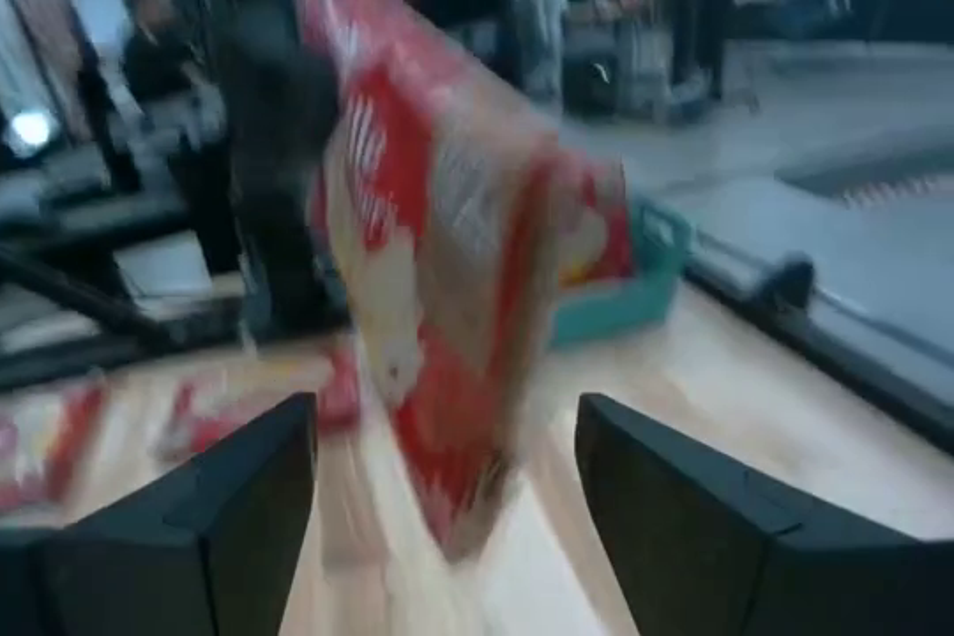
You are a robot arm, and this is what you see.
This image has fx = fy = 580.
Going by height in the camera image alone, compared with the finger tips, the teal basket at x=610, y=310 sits higher.
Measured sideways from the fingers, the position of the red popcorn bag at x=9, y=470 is 11.5 inches to the left.
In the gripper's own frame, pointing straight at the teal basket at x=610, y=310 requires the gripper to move down.
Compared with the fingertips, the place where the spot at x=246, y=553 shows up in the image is lower.
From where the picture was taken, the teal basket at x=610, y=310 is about 18.3 inches away.
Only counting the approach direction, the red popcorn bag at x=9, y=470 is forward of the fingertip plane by 9.9 inches.
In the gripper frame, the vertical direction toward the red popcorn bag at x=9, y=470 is down.
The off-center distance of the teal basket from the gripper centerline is 6.3 inches to the right.
